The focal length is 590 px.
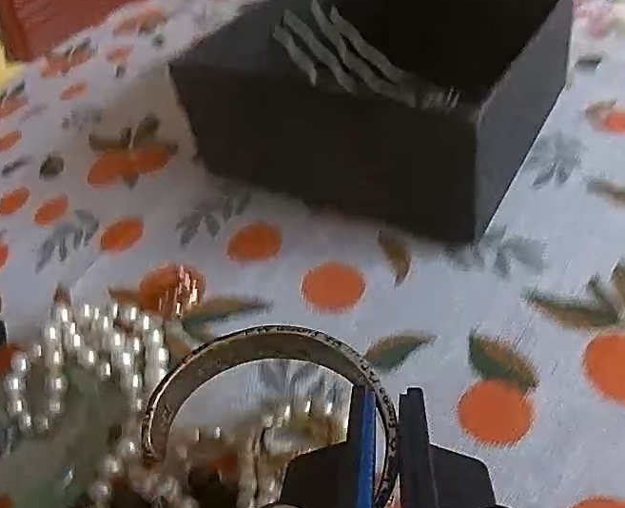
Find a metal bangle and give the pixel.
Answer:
[238, 359]

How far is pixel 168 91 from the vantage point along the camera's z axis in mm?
325

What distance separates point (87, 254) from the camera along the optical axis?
23.6cm

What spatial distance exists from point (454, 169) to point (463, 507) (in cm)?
11.6

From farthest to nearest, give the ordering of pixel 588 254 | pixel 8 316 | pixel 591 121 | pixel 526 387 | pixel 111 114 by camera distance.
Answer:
pixel 111 114 → pixel 591 121 → pixel 8 316 → pixel 588 254 → pixel 526 387

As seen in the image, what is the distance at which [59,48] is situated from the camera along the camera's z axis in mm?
429

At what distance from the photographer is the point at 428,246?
20.4cm

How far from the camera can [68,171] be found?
286mm

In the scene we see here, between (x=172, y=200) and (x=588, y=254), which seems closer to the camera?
(x=588, y=254)

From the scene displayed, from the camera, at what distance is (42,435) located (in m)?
0.18

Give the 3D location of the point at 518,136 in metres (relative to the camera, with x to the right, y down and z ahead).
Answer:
(0.075, -0.044, 0.203)

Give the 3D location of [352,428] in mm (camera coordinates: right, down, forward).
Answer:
(7, 32, 104)

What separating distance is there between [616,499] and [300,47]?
0.774 ft

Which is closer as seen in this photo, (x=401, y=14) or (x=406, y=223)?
(x=406, y=223)

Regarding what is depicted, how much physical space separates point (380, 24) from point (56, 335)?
217 mm

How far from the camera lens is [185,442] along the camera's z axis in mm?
161

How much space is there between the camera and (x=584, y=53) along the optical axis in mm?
284

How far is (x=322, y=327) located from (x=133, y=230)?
101 millimetres
